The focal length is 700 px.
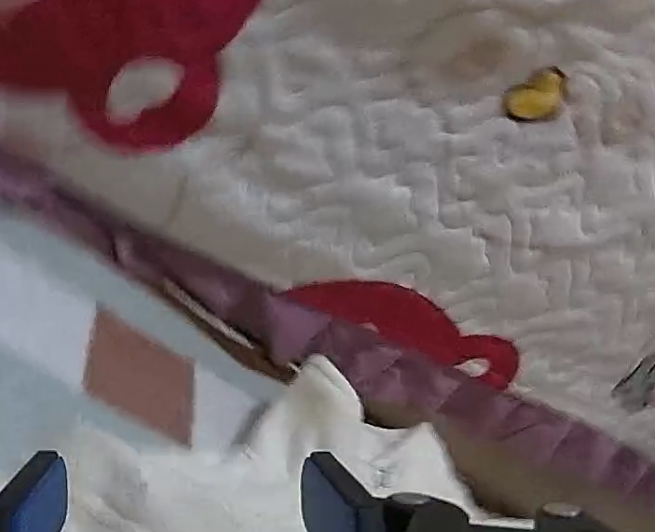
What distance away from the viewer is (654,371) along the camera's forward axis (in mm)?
537

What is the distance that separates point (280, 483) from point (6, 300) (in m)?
0.164

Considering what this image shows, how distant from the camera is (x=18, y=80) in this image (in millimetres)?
342

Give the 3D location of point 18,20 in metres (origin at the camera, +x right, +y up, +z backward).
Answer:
(-0.156, 0.132, -0.324)

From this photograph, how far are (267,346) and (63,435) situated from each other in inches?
7.54

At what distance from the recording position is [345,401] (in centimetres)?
36.1

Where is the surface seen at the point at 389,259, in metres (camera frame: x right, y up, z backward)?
(0.040, 0.004, -0.441)

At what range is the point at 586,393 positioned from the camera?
533 millimetres

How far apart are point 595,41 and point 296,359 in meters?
0.282

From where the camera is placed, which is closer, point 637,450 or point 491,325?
point 491,325

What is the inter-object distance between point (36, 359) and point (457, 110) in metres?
0.267

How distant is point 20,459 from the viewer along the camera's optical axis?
25.6 cm

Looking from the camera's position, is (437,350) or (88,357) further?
(437,350)

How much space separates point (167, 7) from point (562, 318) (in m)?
0.338

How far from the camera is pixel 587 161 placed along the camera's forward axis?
1.402ft

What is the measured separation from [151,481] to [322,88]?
222 mm

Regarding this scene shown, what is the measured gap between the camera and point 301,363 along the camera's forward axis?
1.537ft

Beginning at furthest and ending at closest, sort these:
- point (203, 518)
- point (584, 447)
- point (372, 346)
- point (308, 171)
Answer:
1. point (584, 447)
2. point (372, 346)
3. point (308, 171)
4. point (203, 518)

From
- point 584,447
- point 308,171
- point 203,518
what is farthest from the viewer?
point 584,447

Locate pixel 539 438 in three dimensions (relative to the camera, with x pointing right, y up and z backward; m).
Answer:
(0.178, -0.136, -0.546)

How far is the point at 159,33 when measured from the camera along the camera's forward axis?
13.44 inches

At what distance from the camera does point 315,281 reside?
0.442 metres

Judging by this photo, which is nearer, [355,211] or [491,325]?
[355,211]
